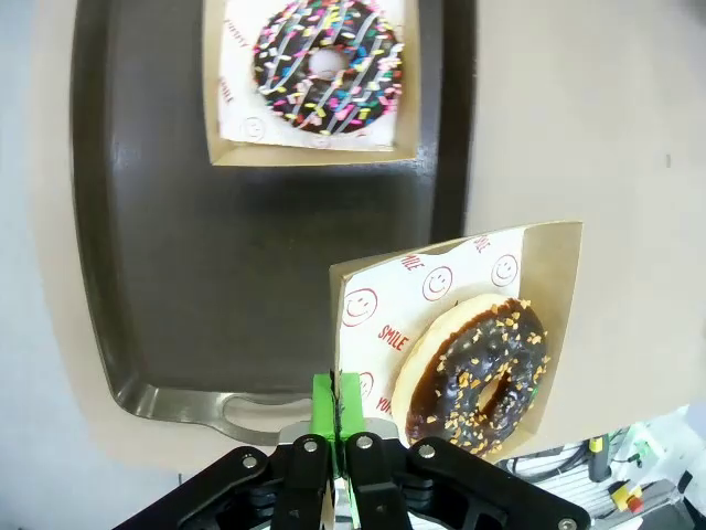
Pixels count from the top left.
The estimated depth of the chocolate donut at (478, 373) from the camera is 6in.
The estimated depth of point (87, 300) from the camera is 11in.
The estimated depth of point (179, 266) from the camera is 12in.
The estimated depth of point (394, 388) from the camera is 7in.
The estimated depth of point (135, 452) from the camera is 14in.
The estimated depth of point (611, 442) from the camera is 25in.
